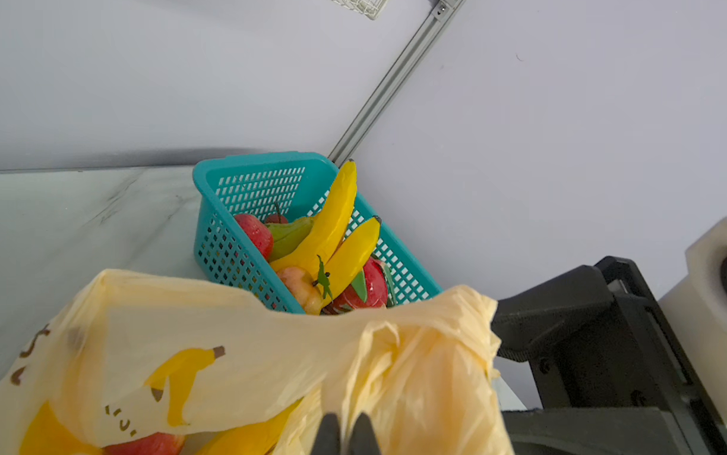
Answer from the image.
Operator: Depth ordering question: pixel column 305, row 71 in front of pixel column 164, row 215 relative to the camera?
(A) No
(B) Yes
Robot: A
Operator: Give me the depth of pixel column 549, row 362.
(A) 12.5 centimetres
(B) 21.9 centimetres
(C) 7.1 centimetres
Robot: B
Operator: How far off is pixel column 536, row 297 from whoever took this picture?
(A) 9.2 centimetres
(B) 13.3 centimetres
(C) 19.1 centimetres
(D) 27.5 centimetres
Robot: C
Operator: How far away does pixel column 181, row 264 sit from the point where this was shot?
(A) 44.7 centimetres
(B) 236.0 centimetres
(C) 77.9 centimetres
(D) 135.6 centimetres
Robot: A
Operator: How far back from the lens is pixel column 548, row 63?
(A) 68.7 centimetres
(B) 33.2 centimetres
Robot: A
